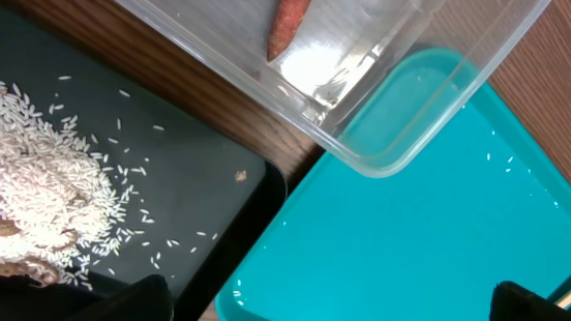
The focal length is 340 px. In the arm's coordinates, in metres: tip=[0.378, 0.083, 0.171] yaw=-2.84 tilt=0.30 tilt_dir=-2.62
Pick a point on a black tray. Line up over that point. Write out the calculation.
Black tray: at (199, 200)
Where the gripper would land: (263, 132)
Error right in the picture: about -0.052 m
Error up in the picture: about -0.048 m
Picture right, in the arm's axes = (cos(yaw), sin(yaw)) = (cos(-2.84), sin(-2.84)) = (-0.955, -0.297)
Picture up, in the arm's axes = (-sin(yaw), cos(yaw)) = (0.297, -0.955)
Move = error right * picture right + error up * picture up = -0.052 * (-0.955, -0.297) + (-0.048) * (0.297, -0.955) = (0.035, 0.061) m
Goal = tip + move = (0.378, 0.083) + (0.035, 0.061) = (0.413, 0.144) m
Length of the move = sqrt(0.035^2 + 0.061^2) = 0.070 m
Lined up before the move (within 0.02 m)? 0.070 >= 0.02, so no
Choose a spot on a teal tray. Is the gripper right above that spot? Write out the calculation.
Teal tray: at (380, 258)
Where the gripper would land: (263, 132)
Error right in the picture: about 0.104 m
Error up in the picture: about -0.133 m
Picture right, in the arm's axes = (cos(yaw), sin(yaw)) = (cos(-2.84), sin(-2.84)) = (-0.955, -0.297)
Picture up, in the arm's axes = (-sin(yaw), cos(yaw)) = (0.297, -0.955)
Move = error right * picture right + error up * picture up = 0.104 * (-0.955, -0.297) + (-0.133) * (0.297, -0.955) = (-0.139, 0.096) m
Goal = tip + move = (0.378, 0.083) + (-0.139, 0.096) = (0.239, 0.179) m
Length of the move = sqrt((-0.139)^2 + 0.096^2) = 0.169 m
Lined up (within 0.02 m)? 0.169 >= 0.02, so no
